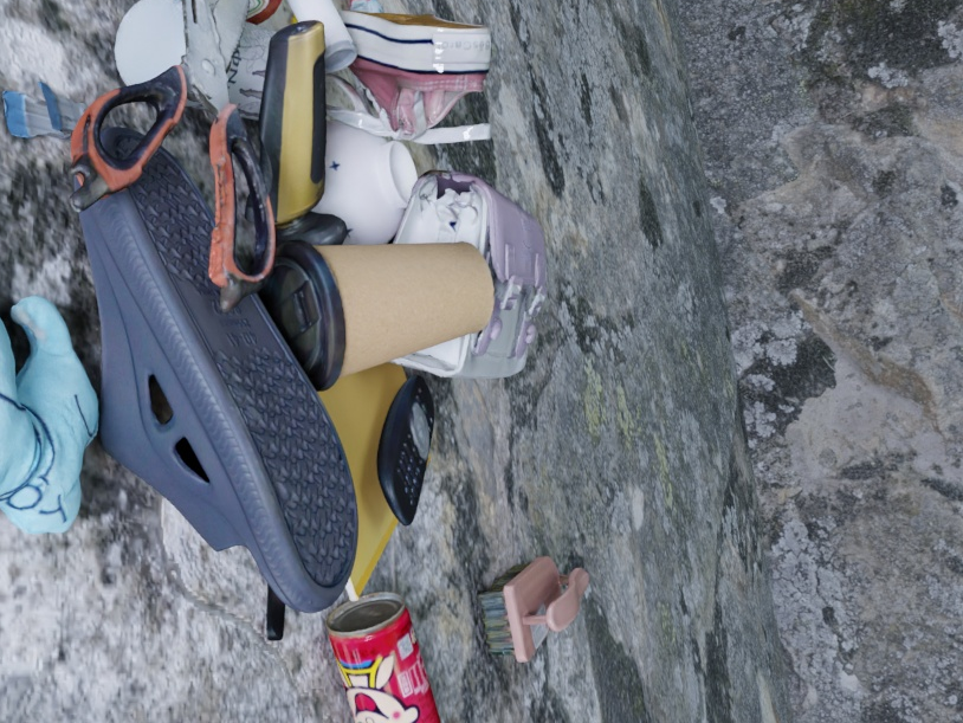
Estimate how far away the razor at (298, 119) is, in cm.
66.6
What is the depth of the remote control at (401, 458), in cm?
77.2
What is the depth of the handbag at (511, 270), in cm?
83.1
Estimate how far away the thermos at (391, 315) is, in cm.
67.4
